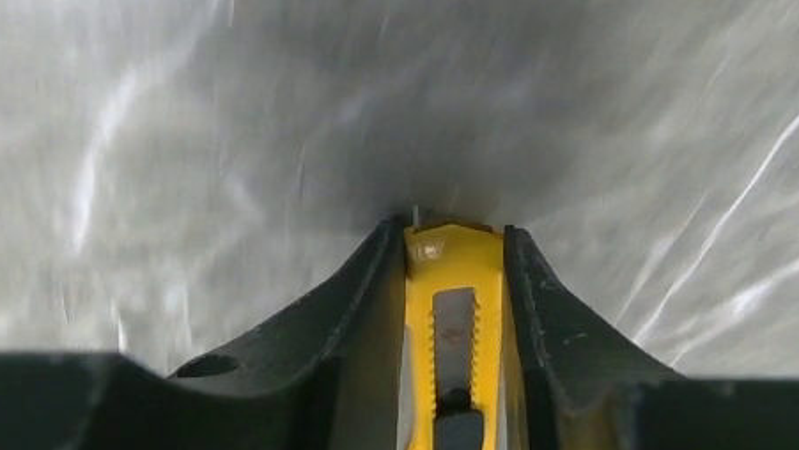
Prompt: Side offset from my fingertips to the knife at (450, 365)? Tell me briefly.
Response: Best guess: 0.1 inches to the left.

Prompt: In this picture, how far from the camera is the knife at (450, 365)? Tell me briefly.
Response: It's roughly 6.8 inches from the lens.

